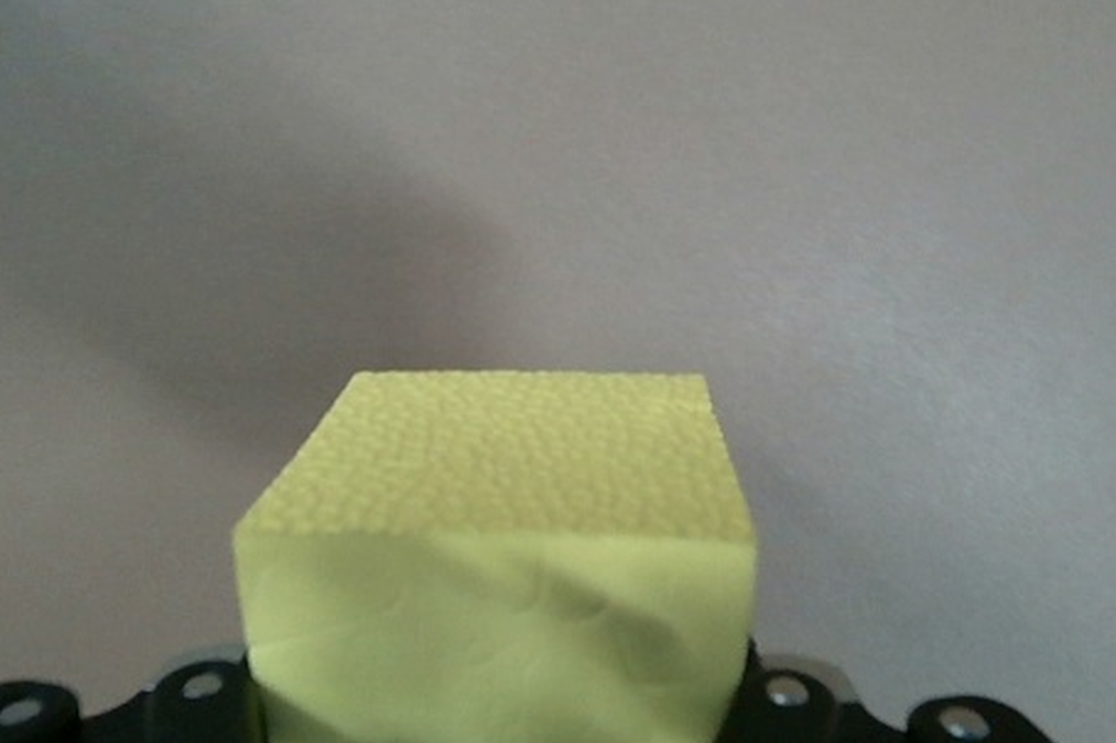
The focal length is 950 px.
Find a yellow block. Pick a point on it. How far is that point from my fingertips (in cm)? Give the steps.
Where the fingertips would meet: at (519, 632), depth ≈ 16.4 cm
Yellow block: at (499, 567), depth ≈ 10.9 cm
Ahead = object depth - fingertip depth = 10.9 - 16.4 = -5.5 cm
Right of the fingertips ≈ 0.1 cm
Down from the fingertips ≈ -2.8 cm
Total distance = √(ahead² + right² + down²) = √((-5.5)² + 0.1² + (-2.8)²) = 6.2 cm
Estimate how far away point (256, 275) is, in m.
0.245
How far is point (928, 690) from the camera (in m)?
0.280
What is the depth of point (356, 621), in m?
0.111
